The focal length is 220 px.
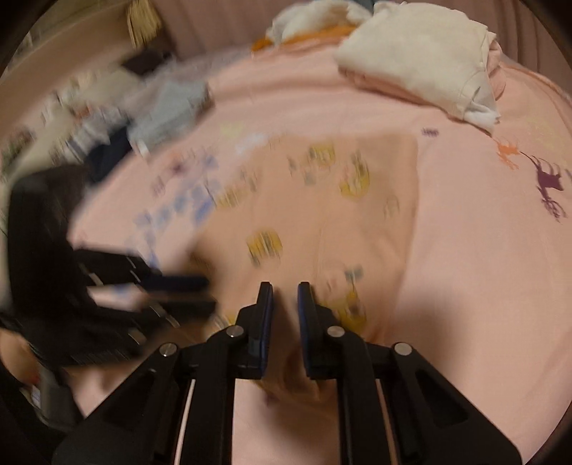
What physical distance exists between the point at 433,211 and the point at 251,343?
0.177 meters

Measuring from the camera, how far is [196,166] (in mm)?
358

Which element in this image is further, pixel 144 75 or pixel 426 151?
pixel 144 75

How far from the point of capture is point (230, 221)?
0.213 meters

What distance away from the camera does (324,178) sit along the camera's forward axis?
205mm

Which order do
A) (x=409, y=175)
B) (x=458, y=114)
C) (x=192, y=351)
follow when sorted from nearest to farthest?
(x=192, y=351) → (x=409, y=175) → (x=458, y=114)

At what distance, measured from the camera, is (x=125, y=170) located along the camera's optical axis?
55.3 centimetres

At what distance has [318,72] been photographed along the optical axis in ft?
1.209

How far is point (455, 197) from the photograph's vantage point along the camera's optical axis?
0.159 metres

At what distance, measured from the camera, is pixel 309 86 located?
392 mm

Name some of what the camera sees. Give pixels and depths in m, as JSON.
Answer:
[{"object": "garment", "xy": [321, 214], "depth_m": 0.182}]

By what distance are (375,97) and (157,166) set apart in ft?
1.653

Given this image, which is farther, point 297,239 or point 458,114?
point 458,114

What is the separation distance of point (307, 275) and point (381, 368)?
93mm

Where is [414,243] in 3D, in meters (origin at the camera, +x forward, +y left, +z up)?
(0.153, -0.101, -0.007)

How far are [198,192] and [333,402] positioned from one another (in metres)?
0.298

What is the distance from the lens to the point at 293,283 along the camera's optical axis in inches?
6.06

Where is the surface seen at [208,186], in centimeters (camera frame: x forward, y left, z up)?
(29.6, 11.3, 6.8)
